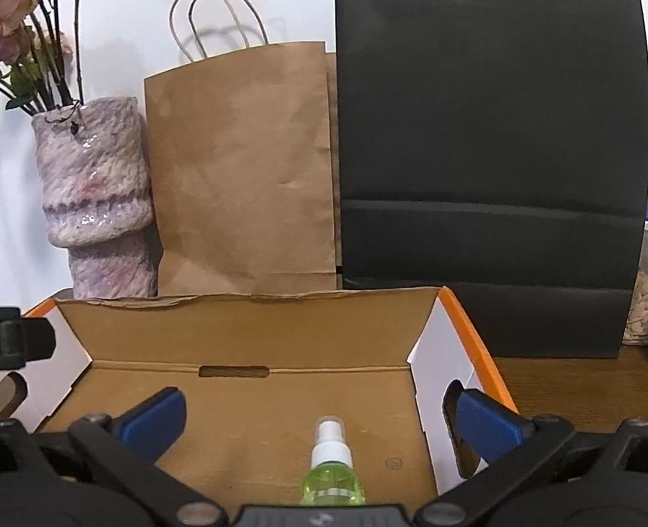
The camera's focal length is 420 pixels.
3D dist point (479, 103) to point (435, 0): 8.6 cm
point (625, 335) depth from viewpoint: 30.9 cm
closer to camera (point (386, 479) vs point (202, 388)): point (386, 479)
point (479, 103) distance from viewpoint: 27.4 cm
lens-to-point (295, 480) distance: 21.8 cm
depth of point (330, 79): 35.6 cm
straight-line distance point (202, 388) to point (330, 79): 28.7 cm
